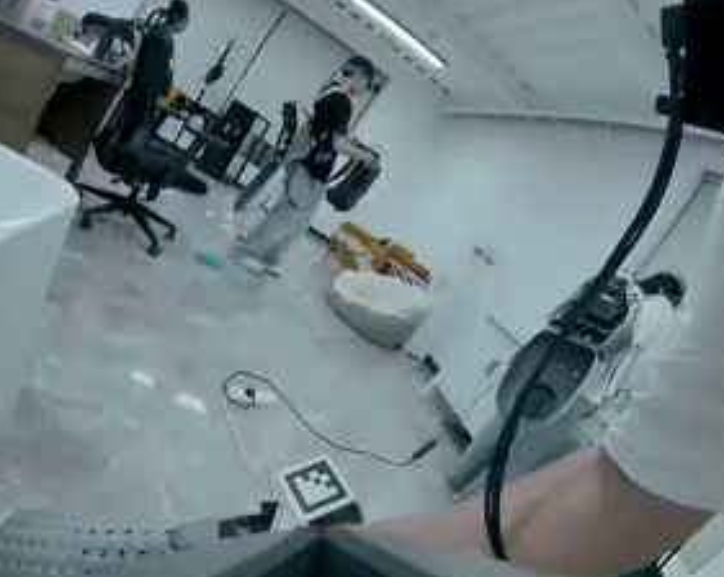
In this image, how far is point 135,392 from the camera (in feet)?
3.38

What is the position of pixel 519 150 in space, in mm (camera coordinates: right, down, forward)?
(1722, -1528, 4115)

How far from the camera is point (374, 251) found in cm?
407.4

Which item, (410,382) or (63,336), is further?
(410,382)

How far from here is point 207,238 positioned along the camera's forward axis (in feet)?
8.45

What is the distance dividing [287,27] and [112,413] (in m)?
4.74

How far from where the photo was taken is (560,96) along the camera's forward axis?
381.8cm

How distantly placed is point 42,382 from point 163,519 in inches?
19.66

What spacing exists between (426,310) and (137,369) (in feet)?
8.17

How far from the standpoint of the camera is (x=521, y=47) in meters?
3.51

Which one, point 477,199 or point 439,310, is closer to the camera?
point 439,310

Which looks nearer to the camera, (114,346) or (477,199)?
(114,346)

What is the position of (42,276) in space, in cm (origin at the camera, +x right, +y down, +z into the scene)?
(-57.9, -3.7, 57.8)

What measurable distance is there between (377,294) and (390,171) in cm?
241.9

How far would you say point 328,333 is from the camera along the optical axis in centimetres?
252.0

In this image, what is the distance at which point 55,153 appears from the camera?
5.932ft

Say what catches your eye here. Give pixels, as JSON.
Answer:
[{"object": "rolled mat", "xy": [73, 547]}]

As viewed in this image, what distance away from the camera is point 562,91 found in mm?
3707
